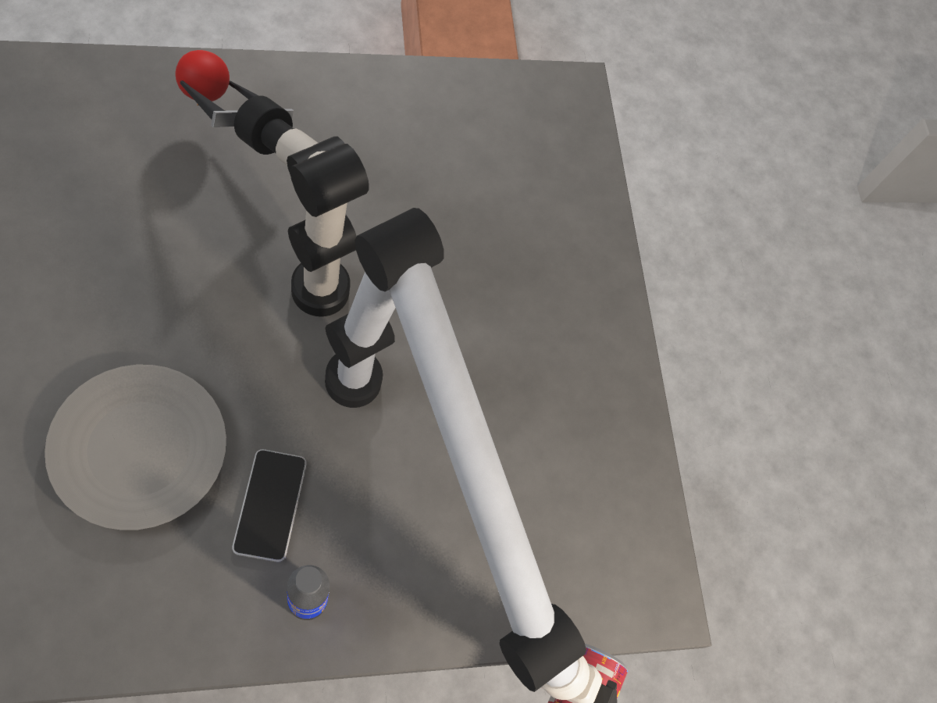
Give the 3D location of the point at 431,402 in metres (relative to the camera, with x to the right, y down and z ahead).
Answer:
(-0.037, 0.051, 0.955)

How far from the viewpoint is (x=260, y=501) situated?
127.4 centimetres

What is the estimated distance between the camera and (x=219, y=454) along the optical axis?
1279mm

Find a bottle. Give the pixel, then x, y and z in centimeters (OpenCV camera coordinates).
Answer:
(308, 592), at (-18.5, 27.8, 110.0)

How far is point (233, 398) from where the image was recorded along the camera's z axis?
52.46 inches

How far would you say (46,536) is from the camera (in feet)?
4.00

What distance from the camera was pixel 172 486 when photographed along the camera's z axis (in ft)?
4.15

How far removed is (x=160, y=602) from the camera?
47.68 inches

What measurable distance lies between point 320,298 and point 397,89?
1.408 feet

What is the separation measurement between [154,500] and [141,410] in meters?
0.13

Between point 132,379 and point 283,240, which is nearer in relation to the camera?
point 132,379

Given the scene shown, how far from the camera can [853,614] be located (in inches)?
88.87

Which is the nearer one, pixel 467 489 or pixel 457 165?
pixel 467 489

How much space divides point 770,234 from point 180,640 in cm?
201.3

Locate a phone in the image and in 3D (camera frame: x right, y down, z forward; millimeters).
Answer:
(269, 506), at (-265, 207, 1273)

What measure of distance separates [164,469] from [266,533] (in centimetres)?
16.4

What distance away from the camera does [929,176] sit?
8.718 feet

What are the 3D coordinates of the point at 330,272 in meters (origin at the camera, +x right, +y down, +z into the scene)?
(-0.191, -0.109, 1.321)
